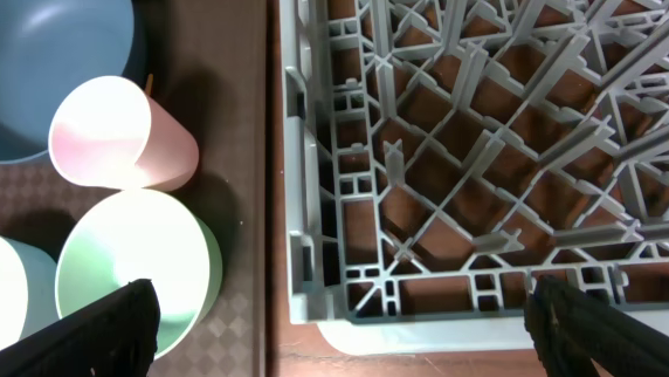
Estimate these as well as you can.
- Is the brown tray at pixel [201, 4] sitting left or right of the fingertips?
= left
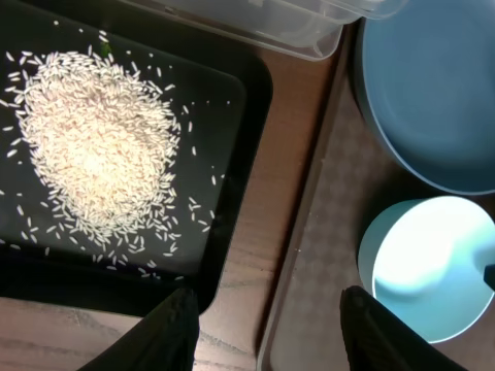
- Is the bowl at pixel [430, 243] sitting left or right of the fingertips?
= right
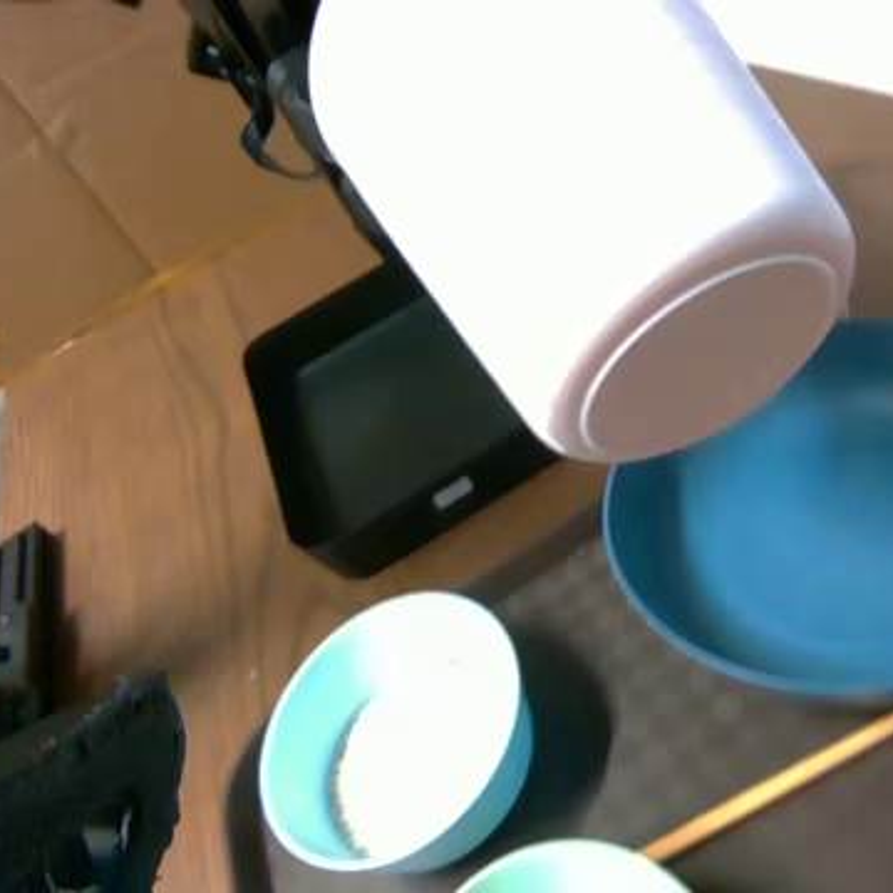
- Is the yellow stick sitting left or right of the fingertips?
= right
